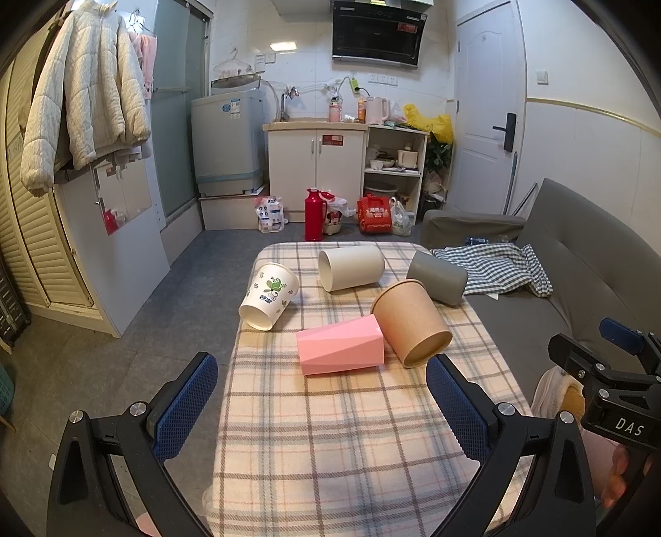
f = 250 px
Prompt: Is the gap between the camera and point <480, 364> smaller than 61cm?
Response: yep

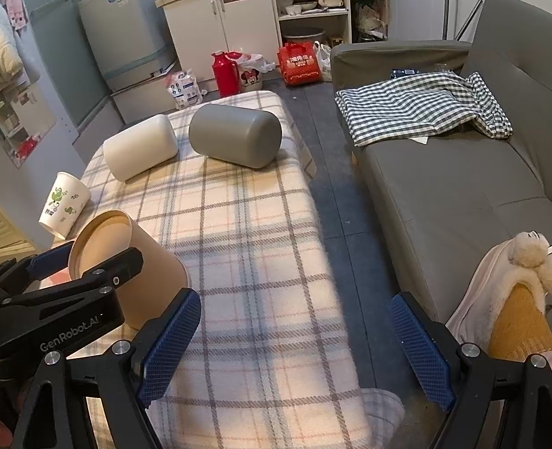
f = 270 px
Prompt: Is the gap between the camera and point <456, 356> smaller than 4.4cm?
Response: nope

